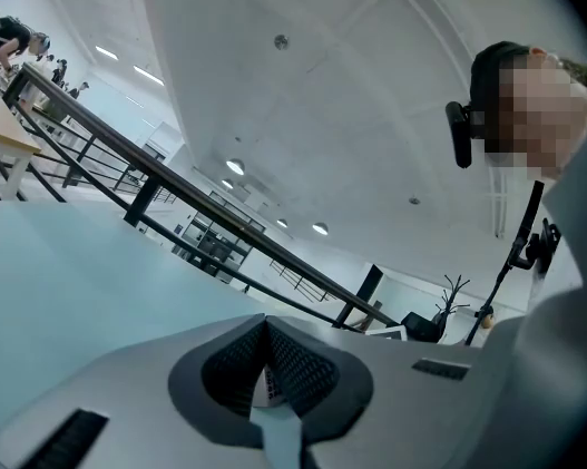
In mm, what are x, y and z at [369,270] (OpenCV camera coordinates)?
(2129, 996, 4561)

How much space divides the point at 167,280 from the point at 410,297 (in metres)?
5.295

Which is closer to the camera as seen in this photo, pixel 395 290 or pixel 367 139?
pixel 367 139

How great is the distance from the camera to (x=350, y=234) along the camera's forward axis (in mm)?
4836

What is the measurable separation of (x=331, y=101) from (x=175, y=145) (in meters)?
4.351

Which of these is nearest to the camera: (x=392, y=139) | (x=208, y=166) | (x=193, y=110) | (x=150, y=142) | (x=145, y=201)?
(x=145, y=201)

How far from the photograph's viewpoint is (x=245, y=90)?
8.275ft

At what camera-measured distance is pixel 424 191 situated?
2459 millimetres

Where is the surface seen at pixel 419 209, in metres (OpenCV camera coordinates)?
(2.360, -0.436, 2.812)

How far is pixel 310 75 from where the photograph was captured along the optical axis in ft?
6.306

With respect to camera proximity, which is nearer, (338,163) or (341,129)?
(341,129)

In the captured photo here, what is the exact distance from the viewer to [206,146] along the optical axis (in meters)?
4.370

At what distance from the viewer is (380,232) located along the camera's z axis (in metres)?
3.937

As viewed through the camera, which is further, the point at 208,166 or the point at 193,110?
the point at 208,166

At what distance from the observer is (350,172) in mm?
3162

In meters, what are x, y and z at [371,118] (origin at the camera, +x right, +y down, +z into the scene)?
(1.186, -1.671, 2.094)

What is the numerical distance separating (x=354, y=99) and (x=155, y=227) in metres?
2.790

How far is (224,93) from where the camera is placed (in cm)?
253.0

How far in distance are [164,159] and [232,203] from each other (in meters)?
3.020

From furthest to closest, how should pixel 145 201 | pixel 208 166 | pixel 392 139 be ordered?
pixel 208 166 → pixel 392 139 → pixel 145 201

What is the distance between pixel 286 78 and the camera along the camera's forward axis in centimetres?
209.6

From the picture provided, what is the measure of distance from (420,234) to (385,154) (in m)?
1.886

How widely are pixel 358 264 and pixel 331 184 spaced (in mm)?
2618
